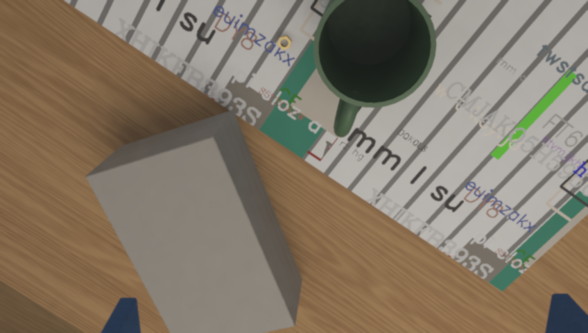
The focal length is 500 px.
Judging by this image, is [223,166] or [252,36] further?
[252,36]

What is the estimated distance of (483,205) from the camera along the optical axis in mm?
437

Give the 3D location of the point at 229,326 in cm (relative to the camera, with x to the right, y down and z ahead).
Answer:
(-5.5, 13.7, 43.4)

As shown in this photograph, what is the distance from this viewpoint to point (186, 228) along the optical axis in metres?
0.399

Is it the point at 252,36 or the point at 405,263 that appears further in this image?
the point at 405,263

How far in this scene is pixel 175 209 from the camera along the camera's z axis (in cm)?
39.3

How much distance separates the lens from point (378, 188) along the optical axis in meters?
0.442

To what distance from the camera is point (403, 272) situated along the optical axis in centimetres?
47.5

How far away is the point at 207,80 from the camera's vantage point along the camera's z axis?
420 mm

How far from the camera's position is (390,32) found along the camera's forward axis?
0.385m

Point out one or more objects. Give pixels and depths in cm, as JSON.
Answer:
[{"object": "mug", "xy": [372, 53], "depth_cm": 39.3}, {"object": "box", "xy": [201, 229], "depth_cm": 39.8}, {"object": "nut", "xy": [280, 42], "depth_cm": 39.7}]

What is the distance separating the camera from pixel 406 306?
0.490m

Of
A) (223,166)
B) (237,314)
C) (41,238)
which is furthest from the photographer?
(41,238)

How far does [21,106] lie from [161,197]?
0.562 ft

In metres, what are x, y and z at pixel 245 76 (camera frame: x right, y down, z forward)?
(-0.040, -0.074, 0.415)

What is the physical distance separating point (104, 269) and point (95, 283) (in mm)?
22

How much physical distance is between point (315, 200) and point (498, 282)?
18.6cm

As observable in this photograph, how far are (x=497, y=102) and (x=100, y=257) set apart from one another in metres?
0.397
